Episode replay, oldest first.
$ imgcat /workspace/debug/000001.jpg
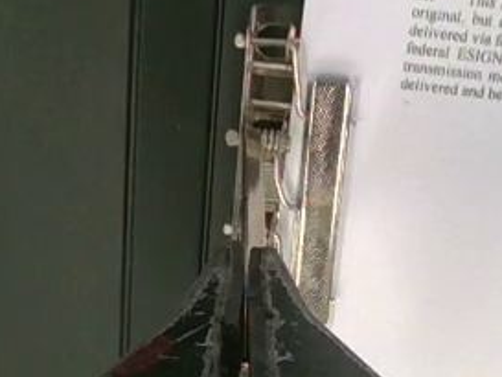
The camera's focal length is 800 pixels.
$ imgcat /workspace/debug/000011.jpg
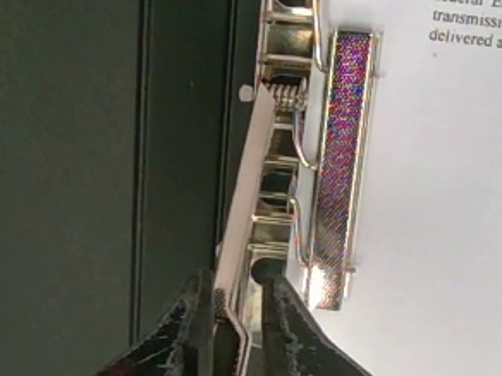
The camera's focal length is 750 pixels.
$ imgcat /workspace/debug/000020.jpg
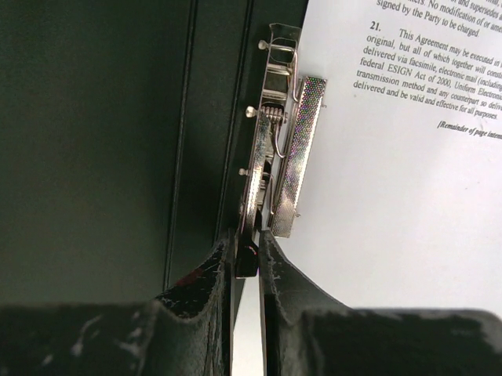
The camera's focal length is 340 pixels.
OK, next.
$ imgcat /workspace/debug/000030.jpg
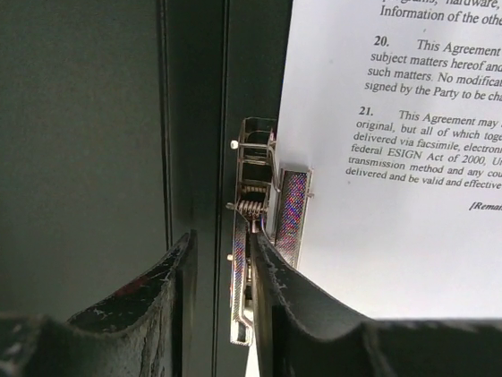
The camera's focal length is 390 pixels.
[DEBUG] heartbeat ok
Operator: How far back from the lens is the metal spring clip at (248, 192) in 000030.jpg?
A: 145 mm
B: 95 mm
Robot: A
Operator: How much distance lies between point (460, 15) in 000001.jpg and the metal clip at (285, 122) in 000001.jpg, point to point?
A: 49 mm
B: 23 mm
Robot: A
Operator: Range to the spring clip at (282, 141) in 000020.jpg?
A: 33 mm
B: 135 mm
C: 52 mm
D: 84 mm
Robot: B
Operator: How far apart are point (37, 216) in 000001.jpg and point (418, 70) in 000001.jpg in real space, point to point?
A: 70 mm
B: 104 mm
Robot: B
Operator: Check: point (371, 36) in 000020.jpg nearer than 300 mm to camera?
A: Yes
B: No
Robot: A
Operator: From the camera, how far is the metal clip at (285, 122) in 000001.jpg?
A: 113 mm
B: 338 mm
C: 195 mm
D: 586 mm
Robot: C
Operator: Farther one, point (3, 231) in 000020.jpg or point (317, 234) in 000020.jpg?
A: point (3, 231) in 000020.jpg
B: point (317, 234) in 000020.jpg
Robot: B
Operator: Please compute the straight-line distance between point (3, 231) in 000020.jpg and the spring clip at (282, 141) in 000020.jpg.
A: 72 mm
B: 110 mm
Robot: B
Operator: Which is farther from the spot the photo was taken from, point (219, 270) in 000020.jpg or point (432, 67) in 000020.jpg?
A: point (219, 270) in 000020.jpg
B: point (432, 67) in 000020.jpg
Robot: B
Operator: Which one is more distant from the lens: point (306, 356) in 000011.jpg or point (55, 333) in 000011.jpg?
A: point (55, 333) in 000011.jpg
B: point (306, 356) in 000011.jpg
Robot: A
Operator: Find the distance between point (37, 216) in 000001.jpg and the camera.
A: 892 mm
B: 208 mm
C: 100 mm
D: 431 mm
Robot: B
